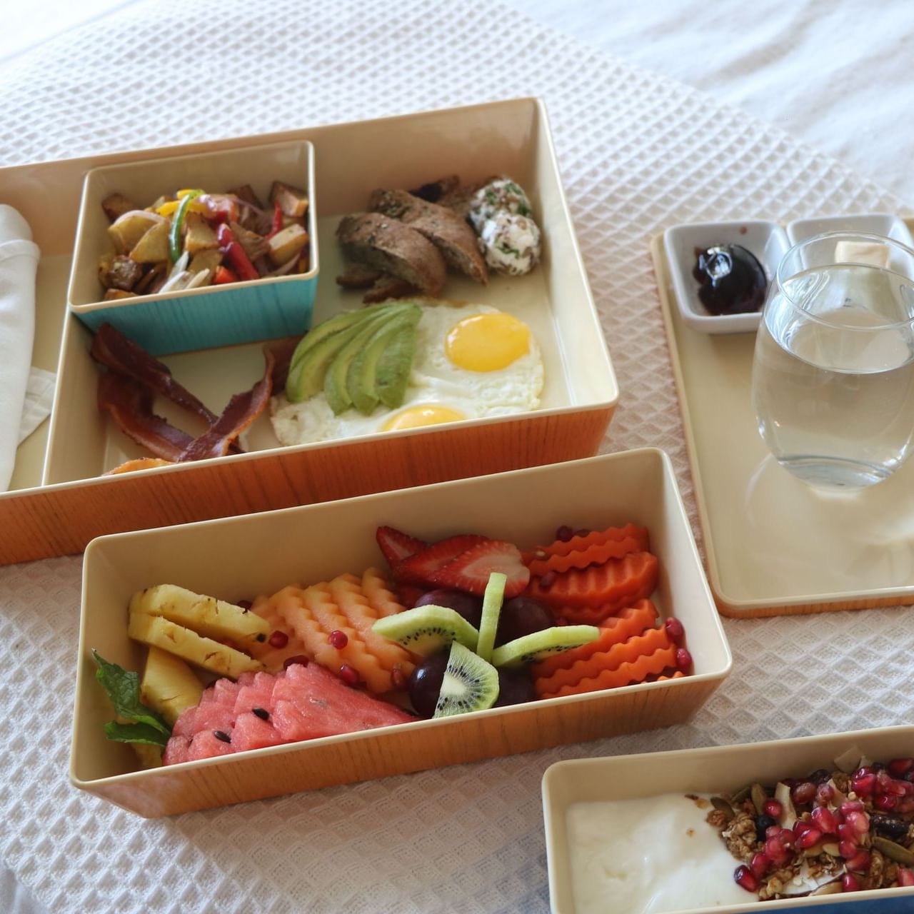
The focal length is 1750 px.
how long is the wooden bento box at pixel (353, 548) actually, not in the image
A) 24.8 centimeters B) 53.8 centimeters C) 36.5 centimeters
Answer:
A)
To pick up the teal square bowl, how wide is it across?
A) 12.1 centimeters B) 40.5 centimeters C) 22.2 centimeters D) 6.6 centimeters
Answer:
A)
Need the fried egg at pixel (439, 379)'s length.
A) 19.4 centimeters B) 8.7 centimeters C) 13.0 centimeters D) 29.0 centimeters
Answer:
C)
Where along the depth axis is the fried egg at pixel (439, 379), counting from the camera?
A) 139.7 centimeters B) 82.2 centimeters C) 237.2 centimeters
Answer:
B)
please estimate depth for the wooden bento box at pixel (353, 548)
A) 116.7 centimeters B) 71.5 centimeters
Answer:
B)
